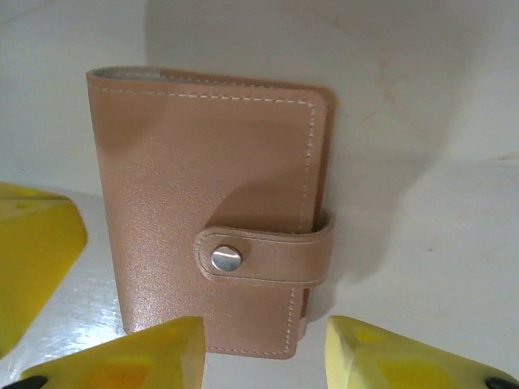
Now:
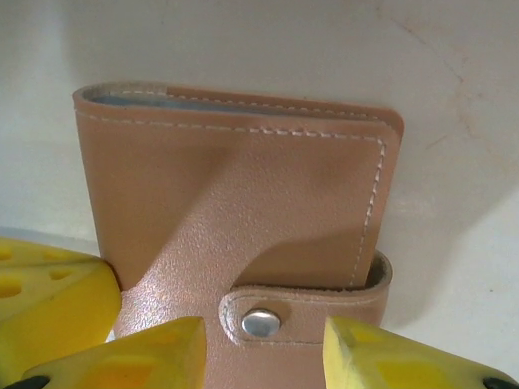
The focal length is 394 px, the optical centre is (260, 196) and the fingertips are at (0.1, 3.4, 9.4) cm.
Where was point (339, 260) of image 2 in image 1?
[288, 205]
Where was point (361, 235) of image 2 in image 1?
[303, 183]
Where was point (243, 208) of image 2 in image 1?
[210, 159]
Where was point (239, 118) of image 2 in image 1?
[203, 87]
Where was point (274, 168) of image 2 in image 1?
[232, 126]
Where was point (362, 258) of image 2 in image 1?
[306, 203]
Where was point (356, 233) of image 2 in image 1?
[299, 180]
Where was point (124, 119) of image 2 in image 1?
[118, 89]
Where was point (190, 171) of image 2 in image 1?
[168, 131]
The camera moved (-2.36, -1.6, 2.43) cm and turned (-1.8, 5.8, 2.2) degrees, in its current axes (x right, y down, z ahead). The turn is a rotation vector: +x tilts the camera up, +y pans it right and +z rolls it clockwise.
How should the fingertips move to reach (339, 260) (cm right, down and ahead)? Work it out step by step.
In image 1: (288, 205)
Lens distortion: small
With the camera's turn undone = (288, 205) rotated by (1.8, -5.8, -2.2) degrees = (248, 192)
Disparity in x = 248 - 339 = -91 px
Pixels from centre = 248 - 260 = -12 px
Depth = (focal length * move right - pixels from centre * move ahead) / disparity = (394 * (-2.36) - (-12) * 2.43) / (-91) = (-929.84 - (-29.16)) / (-91) = -900.68 / (-91) = 9.9 cm
Right of the camera = (x - centre x) * depth / focal length = (339 - 260) * 9.9 / 394 = 2.0 cm
Down from the camera = (y - centre y) * depth / focal length = (260 - 196) * 9.9 / 394 = 1.6 cm
From the fingertips = (right, down, depth) - fingertips = (2.0, 1.6, 9.9) - (0.1, 3.4, 9.4) = (1.9, -1.8, 0.5) cm
Would closing now pinch that exact spot? maybe
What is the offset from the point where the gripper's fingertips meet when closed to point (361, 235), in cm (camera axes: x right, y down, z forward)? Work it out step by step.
In image 1: (303, 183)
Lens distortion: small
With the camera's turn undone = (303, 183) rotated by (1.8, -5.8, -2.2) degrees = (262, 170)
Disparity in x = 262 - 361 = -99 px
Pixels from centre = 262 - 260 = 2 px
Depth = (focal length * move right - pixels from centre * move ahead) / disparity = (394 * (-2.36) - 2 * 2.43) / (-99) = (-929.84 - 4.86) / (-99) = -934.7 / (-99) = 9.4 cm
Right of the camera = (x - centre x) * depth / focal length = (361 - 260) * 9.4 / 394 = 2.4 cm
Down from the camera = (y - centre y) * depth / focal length = (235 - 196) * 9.4 / 394 = 0.9 cm
From the fingertips = (right, down, depth) - fingertips = (2.4, 0.9, 9.4) - (0.1, 3.4, 9.4) = (2.3, -2.5, 0.0) cm
Would closing now pinch that exact spot? no
